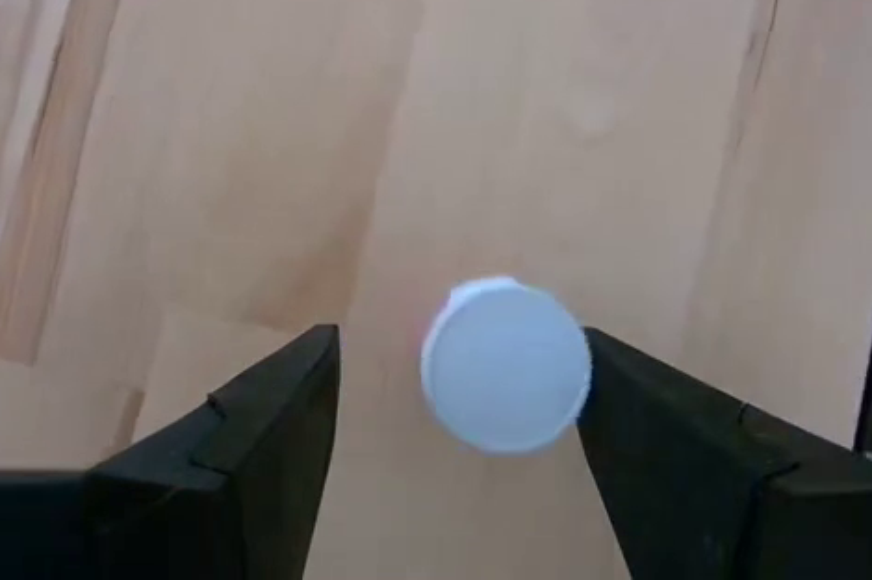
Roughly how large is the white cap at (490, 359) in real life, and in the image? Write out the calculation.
Physical size ≈ 2.5 cm
Edges: (427, 331), (584, 403)
Size in pixels = √((584 − 427)² + (403 − 331)²) = 173 px
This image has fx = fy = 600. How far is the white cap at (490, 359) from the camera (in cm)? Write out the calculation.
Distance from the camera = focal length × physical size / size in pixels = 600 × 2.5 / 173 = 8.7 cm
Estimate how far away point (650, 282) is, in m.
0.160
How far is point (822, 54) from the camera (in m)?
0.165
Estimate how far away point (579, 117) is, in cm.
16.0
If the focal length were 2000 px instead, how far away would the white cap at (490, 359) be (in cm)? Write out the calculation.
Distance from the camera = focal length × physical size / size in pixels = 2000 × 2.5 / 173 = 28.9 cm
